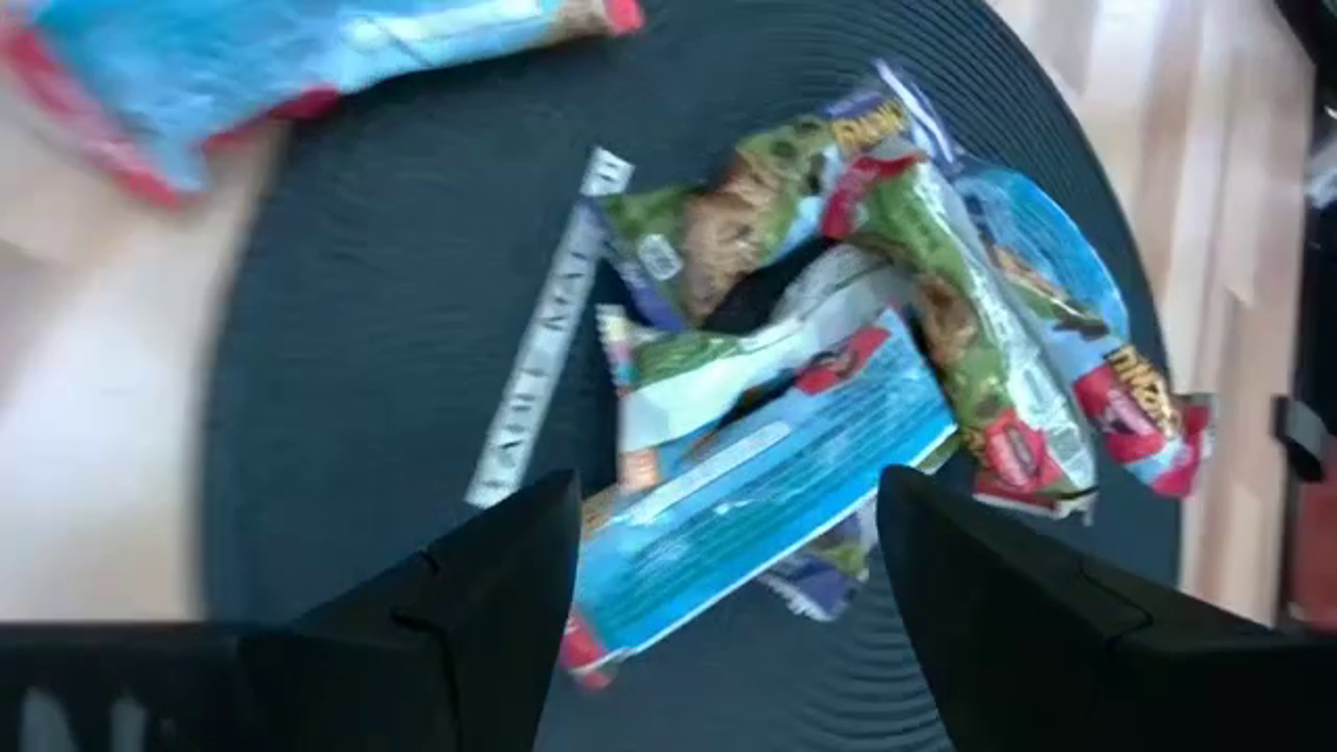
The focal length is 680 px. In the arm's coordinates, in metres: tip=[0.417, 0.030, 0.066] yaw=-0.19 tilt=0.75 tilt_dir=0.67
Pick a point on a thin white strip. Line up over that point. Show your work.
Thin white strip: pixel (540, 343)
Going straight down, the gripper lands at: (611, 505)
Offset right in the image ≈ -0.011 m
Offset up in the image ≈ 0.039 m
Image right, in the arm's axes = (cos(yaw), sin(yaw)) = (cos(-0.19), sin(-0.19)) = (0.982, -0.189)
Image up, in the arm's axes = (-sin(yaw), cos(yaw)) = (0.189, 0.982)
Move = offset right × image right + offset up × image up = -0.011 × (0.982, -0.189) + 0.039 × (0.189, 0.982) = (-0.003, 0.040) m
New position = tip + move = (0.417, 0.030) + (-0.003, 0.040) = (0.414, 0.070) m
Length of the move = √((-0.003)² + 0.040²) = 0.040 m
Already lined up (within 0.02 m)? 0.040 ≥ 0.02, so no
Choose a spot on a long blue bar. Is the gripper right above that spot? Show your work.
Long blue bar: pixel (763, 471)
Going straight down, the gripper lands at: (611, 505)
Offset right in the image ≈ 0.034 m
Offset up in the image ≈ 0.008 m
Image right, in the arm's axes = (cos(yaw), sin(yaw)) = (cos(-0.19), sin(-0.19)) = (0.982, -0.189)
Image up, in the arm's axes = (-sin(yaw), cos(yaw)) = (0.189, 0.982)
Move = offset right × image right + offset up × image up = 0.034 × (0.982, -0.189) + 0.008 × (0.189, 0.982) = (0.035, 0.001) m
New position = tip + move = (0.417, 0.030) + (0.035, 0.001) = (0.452, 0.031) m
Length of the move = √(0.035² + 0.001²) = 0.035 m
Lined up (within 0.02 m)? 0.035 ≥ 0.02, so no
